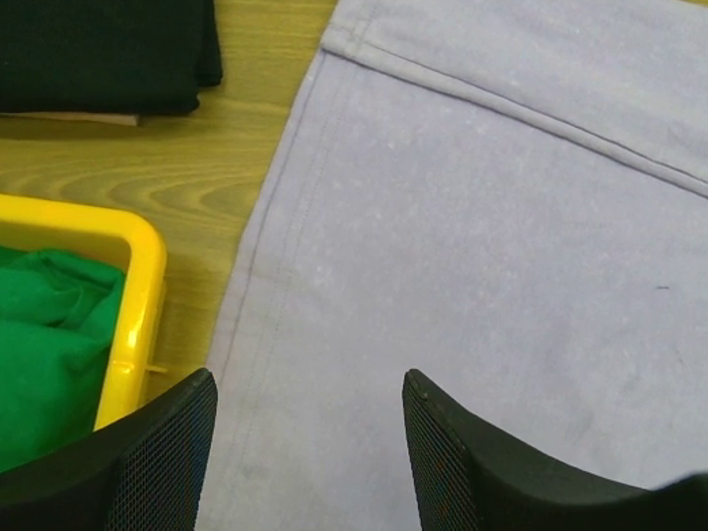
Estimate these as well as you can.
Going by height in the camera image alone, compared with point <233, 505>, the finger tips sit higher.
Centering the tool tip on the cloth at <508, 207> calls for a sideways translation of 10.3cm right.
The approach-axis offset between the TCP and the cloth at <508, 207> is 14.6cm.
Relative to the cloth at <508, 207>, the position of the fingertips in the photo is lower.
